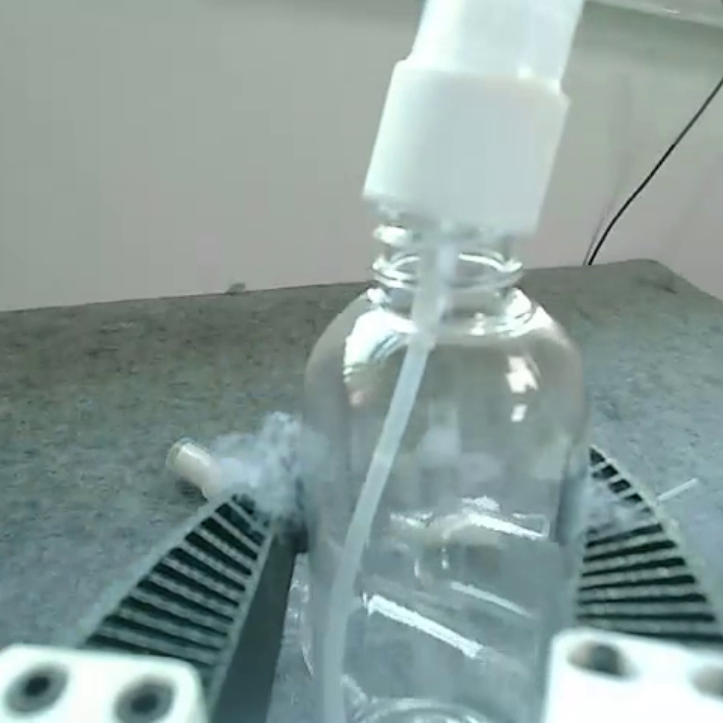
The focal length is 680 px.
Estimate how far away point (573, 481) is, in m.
0.102
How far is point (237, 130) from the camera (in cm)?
46.0
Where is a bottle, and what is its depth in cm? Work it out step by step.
Position in the image: (473, 550)
Edge pixels: (303, 469), (586, 469)
Apparent size = 586 - 303 = 283 px
True size ≈ 4.4 cm
Depth = focal length × true size / apparent size = 680 × 4.4 / 283 = 10.6 cm
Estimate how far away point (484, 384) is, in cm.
9.6
